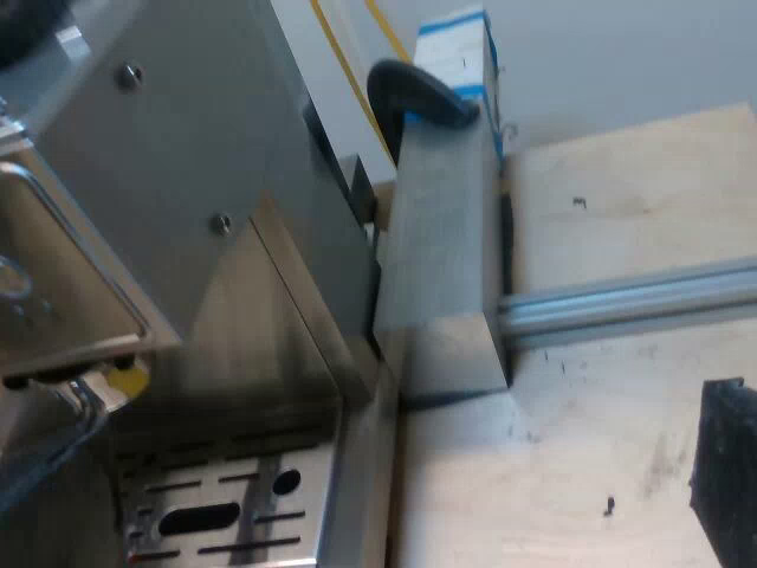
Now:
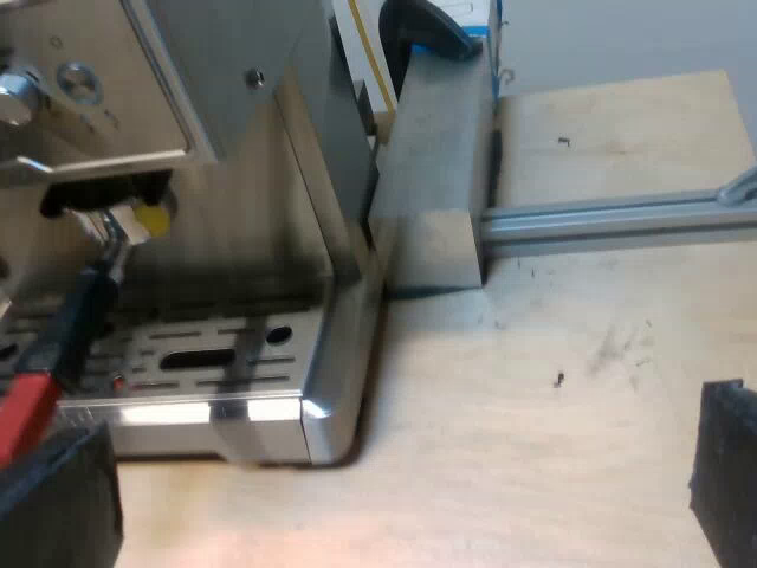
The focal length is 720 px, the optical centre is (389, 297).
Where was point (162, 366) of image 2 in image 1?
[162, 528]
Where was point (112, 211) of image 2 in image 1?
[82, 377]
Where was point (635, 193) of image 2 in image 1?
[667, 260]
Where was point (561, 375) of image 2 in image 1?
[611, 501]
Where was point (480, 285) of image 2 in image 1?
[506, 387]
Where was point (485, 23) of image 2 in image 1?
[480, 80]
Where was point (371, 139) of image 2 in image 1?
[370, 227]
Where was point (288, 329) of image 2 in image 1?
[295, 474]
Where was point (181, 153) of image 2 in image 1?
[135, 338]
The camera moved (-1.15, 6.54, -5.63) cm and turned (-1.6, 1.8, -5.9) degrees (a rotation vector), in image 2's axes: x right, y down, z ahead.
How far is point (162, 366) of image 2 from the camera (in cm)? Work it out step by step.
Match in image 1: (162, 528)
Lens distortion: small
Corrected for the turn = (162, 528) rotated by (1.6, -1.8, 5.9) degrees = (117, 483)
Disparity in y = 483 − 366 = 117 px
Pixels from centre = 483 − 297 = 186 px
Depth = (focal length × move down − pixels from centre × move ahead) / disparity = (720 × 6.54 − 186 × (-5.63)) / 117 = (4708.8 − (-1047.18)) / 117 = 5755.98 / 117 = 49.2 cm
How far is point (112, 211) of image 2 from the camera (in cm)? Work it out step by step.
Match in image 1: (82, 377)
Lens distortion: small
Corrected for the turn = (82, 377) rotated by (1.6, -1.8, 5.9) degrees = (50, 324)
Disparity in y = 324 − 211 = 113 px
Pixels from centre = 324 − 297 = 27 px
Depth = (focal length × move down − pixels from centre × move ahead) / disparity = (720 × 6.54 − 27 × (-5.63)) / 113 = (4708.8 − (-152.01)) / 113 = 4860.81 / 113 = 43.0 cm
